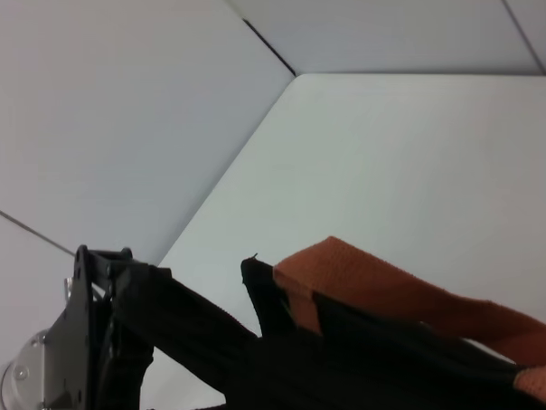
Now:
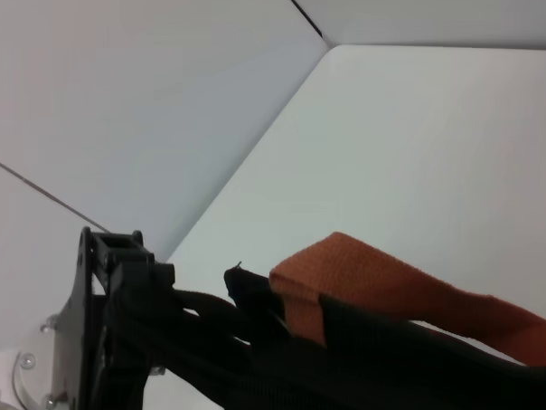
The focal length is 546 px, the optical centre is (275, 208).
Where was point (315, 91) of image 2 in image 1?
[282, 117]
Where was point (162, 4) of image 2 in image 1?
[130, 39]
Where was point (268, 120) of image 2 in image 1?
[238, 146]
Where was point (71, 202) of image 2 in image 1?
[46, 232]
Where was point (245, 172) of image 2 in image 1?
[216, 197]
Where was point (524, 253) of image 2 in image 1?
[470, 265]
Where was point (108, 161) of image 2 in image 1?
[81, 191]
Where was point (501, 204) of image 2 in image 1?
[449, 219]
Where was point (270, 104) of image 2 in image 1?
[239, 131]
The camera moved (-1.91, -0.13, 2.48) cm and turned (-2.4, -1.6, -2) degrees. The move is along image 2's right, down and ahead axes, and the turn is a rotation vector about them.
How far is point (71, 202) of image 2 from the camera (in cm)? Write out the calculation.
Same point in image 1: (46, 232)
Lens distortion: small
With the camera's turn undone = (46, 232) rotated by (2.4, 1.6, 2) degrees = (64, 201)
Shift in x = 64 − 71 = -7 px, too small to triangulate
Estimated depth ≈ 71.4 cm
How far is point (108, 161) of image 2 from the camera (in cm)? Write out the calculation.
Same point in image 1: (81, 191)
Lens distortion: small
With the camera's turn undone = (81, 191) rotated by (2.4, 1.6, 2) degrees = (99, 162)
Shift in x = 99 − 108 = -9 px, too small to triangulate
Estimated depth ≈ 72.0 cm
